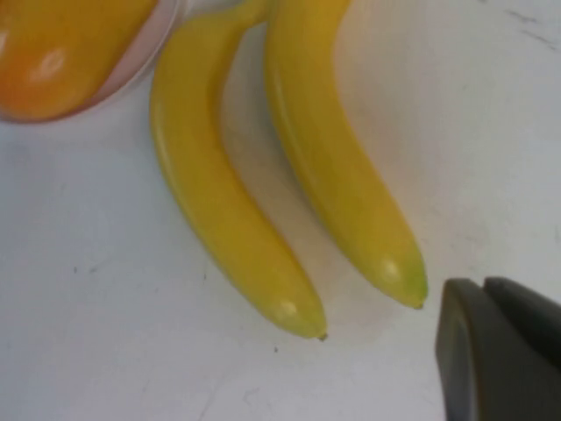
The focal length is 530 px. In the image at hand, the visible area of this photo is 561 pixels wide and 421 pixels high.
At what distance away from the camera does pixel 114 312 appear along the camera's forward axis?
0.971 feet

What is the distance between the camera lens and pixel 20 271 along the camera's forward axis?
313mm

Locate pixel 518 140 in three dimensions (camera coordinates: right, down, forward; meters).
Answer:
(0.120, -0.037, 0.261)

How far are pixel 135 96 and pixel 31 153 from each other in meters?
0.075

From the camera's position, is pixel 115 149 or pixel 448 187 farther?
pixel 115 149

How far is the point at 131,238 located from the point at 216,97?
91 millimetres

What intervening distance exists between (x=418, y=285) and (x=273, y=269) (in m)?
0.066

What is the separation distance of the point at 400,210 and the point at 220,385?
0.431 feet

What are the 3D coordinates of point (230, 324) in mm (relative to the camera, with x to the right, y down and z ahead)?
(-23, 58, 282)

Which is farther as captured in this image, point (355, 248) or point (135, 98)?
point (135, 98)

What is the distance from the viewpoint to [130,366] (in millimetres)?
292

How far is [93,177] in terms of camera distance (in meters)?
0.306

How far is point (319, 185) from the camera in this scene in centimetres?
24.5

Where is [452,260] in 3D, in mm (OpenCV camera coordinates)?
(89, 22, 263)

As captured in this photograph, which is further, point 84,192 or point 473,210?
point 84,192

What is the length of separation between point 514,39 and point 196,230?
185 mm

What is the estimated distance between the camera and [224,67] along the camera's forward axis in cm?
29.0

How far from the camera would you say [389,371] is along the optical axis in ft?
0.861

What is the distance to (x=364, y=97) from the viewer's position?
0.914 feet

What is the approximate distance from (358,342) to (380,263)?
0.056 meters

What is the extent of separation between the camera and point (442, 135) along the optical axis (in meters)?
0.269
